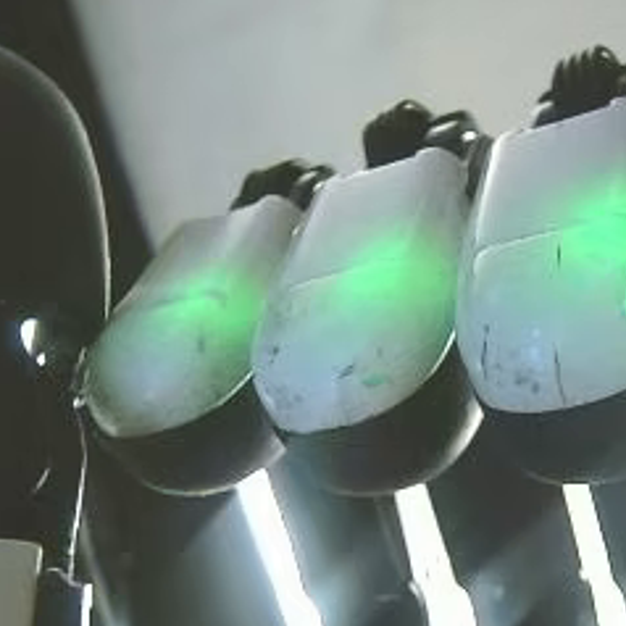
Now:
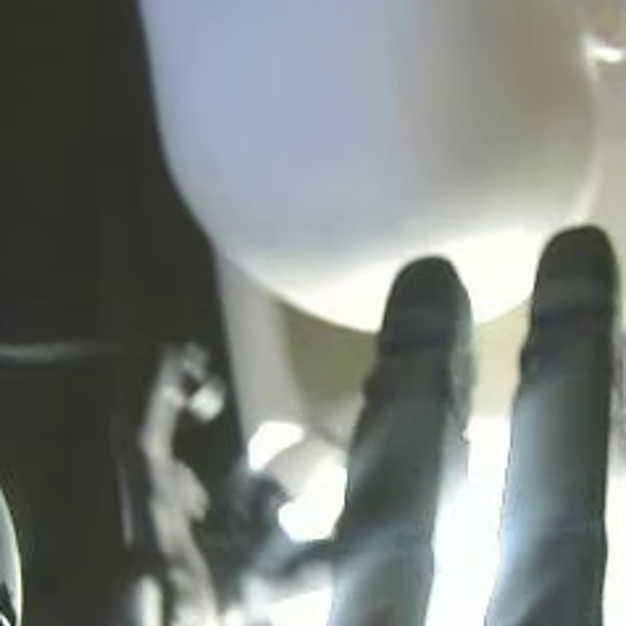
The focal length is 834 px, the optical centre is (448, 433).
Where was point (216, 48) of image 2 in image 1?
out of view
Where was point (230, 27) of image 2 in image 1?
out of view
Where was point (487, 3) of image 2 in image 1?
out of view
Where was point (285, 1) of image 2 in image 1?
out of view
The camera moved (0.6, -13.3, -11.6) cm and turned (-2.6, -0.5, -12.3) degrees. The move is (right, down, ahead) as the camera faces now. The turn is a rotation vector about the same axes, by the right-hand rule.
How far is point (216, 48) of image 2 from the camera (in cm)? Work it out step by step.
In image 1: out of view, so can't triangulate
Estimated depth ≈ 24.3 cm
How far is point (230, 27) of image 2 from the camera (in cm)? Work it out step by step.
In image 1: out of view, so can't triangulate
Estimated depth ≈ 24.1 cm
